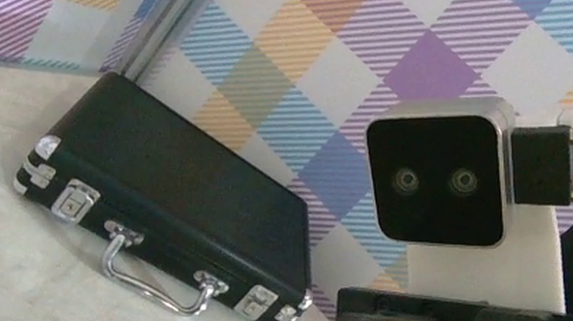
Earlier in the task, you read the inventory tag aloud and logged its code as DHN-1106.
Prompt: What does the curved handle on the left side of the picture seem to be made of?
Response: It seems to be made of shiny, chrome-like metal.

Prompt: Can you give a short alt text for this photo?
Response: A small black briefcase-style case with silver fittings lies near a two-lensed device, in front of a colorful diamond-patterned surface.

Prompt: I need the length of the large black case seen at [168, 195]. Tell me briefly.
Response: 11.3 inches end to end.

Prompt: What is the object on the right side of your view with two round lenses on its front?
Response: It looks like a dual-lens camera module with a black front and a silver frame.

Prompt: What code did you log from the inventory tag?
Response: DHN-1106

